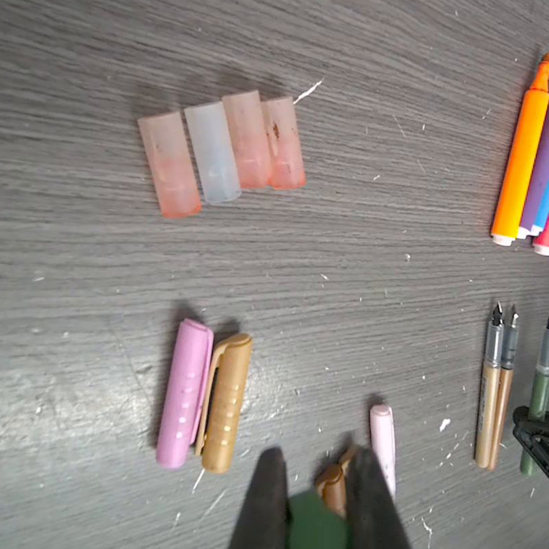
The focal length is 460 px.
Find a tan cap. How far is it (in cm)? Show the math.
Pixel: (224, 401)
Edges: (211, 473), (236, 333)
Size in the image = √((236 - 211)² + (473 - 333)²) = 142 px
True size ≈ 6.0 cm
Depth = focal length · true size / size in the image = 460 · 6.0 / 142 = 19.4 cm
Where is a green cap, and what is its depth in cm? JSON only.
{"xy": [315, 542], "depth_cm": 7.1}
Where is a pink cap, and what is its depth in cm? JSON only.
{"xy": [181, 394], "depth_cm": 18.9}
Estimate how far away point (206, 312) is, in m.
0.20
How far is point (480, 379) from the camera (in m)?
0.34
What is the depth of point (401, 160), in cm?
25.5
